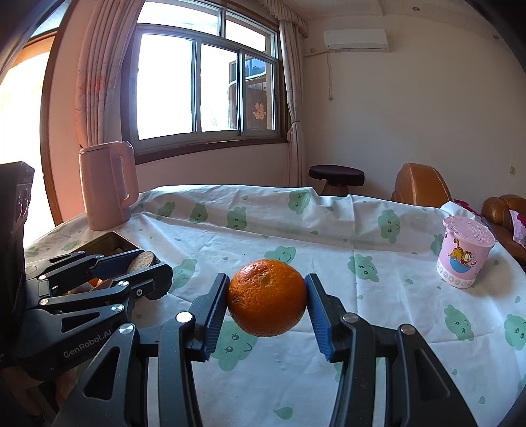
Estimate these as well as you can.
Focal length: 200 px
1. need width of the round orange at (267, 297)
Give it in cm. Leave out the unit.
4.3
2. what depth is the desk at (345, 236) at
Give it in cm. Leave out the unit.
32.5
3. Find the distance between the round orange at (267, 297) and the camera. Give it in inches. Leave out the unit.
3.7
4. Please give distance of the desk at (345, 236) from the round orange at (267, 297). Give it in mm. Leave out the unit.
268
